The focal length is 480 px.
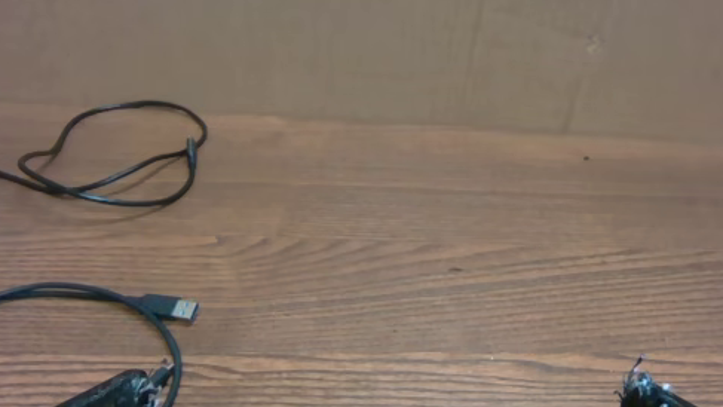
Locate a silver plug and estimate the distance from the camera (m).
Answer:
(183, 311), 0.324 m

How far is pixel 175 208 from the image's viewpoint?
433 millimetres

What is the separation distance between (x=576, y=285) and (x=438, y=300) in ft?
0.387

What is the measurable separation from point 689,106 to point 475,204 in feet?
1.262

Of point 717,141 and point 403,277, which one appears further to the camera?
point 717,141

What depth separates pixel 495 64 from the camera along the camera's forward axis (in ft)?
1.940

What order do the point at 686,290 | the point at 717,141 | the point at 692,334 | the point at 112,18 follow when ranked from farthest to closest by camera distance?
the point at 717,141 > the point at 112,18 > the point at 686,290 > the point at 692,334

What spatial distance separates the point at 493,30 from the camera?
0.572 metres

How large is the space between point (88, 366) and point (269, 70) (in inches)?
15.71

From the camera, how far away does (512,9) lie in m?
0.561

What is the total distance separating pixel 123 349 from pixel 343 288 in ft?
0.480

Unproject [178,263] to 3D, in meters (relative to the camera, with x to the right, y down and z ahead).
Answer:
(-0.137, 0.046, 0.371)

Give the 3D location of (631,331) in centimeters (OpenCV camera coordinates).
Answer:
(19.7, 9.3, 33.2)

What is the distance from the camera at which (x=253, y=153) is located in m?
0.529

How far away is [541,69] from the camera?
595 mm

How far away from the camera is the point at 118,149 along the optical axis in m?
0.517

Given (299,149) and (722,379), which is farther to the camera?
(299,149)

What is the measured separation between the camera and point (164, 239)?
39.5cm
